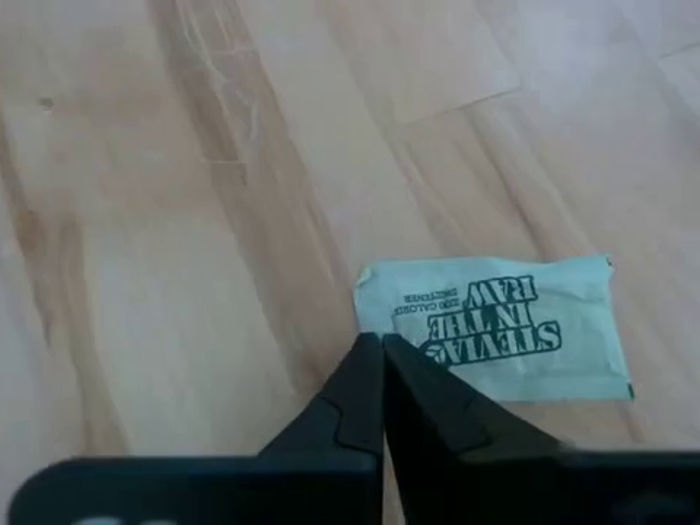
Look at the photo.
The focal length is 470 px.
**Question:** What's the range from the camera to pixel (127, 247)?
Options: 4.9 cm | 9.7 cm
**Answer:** 9.7 cm

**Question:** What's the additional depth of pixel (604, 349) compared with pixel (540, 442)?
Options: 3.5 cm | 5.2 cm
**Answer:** 5.2 cm

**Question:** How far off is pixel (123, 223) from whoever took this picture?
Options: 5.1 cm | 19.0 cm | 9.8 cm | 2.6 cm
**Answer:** 9.8 cm

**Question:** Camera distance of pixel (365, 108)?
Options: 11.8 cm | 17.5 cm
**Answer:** 11.8 cm

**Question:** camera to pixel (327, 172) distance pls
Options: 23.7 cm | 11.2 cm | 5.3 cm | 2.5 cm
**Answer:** 11.2 cm

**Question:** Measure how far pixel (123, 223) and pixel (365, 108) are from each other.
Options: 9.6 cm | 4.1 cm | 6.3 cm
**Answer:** 6.3 cm

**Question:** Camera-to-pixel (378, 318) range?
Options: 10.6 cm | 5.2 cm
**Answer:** 10.6 cm

